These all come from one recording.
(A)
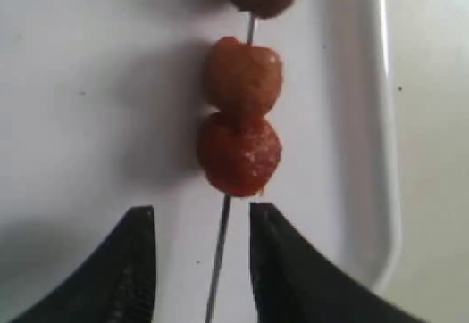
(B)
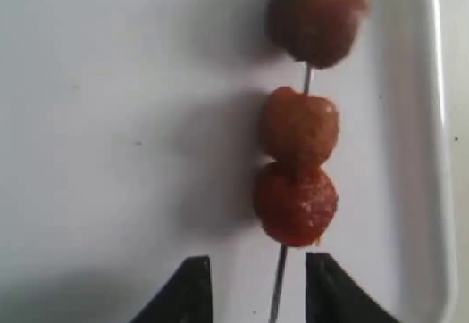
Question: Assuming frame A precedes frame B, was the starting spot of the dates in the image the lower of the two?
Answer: No.

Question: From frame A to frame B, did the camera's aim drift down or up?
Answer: Up.

